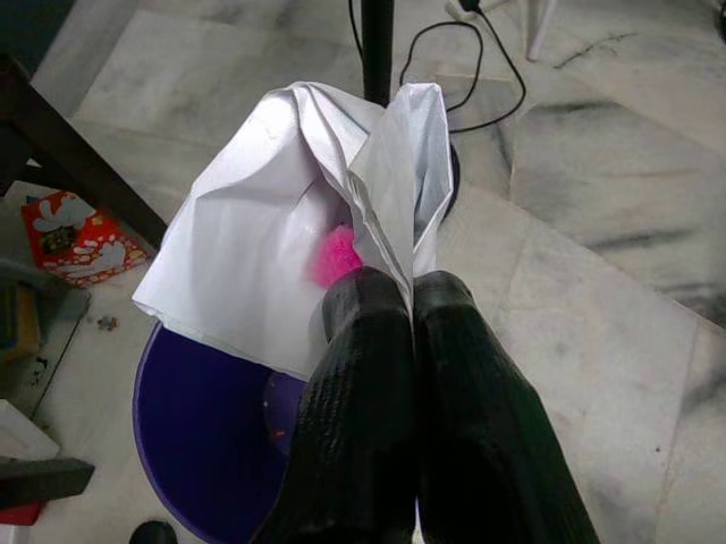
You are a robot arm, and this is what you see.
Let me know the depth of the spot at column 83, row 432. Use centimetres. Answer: I'd estimate 70.1 centimetres.
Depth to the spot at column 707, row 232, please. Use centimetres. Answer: It's 79.4 centimetres away.
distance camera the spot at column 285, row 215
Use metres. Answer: It's 0.115 metres away.
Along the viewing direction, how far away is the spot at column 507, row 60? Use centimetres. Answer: The spot at column 507, row 60 sits about 88.1 centimetres away.
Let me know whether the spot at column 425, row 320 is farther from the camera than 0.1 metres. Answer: No.
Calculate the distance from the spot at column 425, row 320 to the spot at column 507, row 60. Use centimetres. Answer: Looks like 94.3 centimetres.
